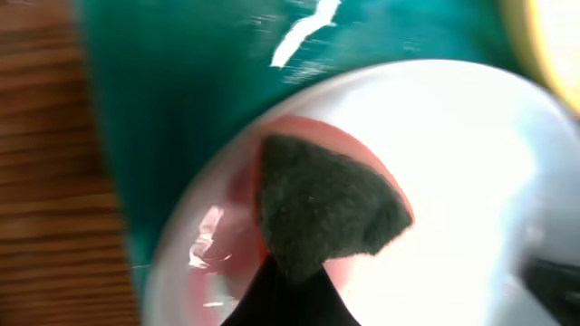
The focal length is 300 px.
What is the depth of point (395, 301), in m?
0.136
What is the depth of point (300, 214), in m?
0.078
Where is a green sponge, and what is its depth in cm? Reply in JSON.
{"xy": [333, 214], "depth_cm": 7.9}
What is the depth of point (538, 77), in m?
0.110
